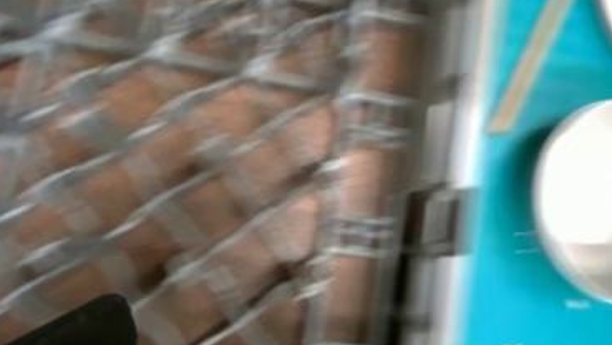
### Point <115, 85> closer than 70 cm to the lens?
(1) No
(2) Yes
2

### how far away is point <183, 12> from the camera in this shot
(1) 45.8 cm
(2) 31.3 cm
2

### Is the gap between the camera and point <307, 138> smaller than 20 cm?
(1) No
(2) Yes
1

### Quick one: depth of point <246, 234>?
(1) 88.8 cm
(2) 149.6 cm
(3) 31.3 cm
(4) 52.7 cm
3

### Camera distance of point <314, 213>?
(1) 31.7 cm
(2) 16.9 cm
1

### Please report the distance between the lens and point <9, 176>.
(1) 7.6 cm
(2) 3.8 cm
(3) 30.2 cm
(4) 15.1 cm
3

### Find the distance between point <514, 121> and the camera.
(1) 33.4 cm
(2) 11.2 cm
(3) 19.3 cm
1

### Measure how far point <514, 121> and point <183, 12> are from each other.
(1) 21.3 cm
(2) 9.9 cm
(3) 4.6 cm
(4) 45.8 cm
1

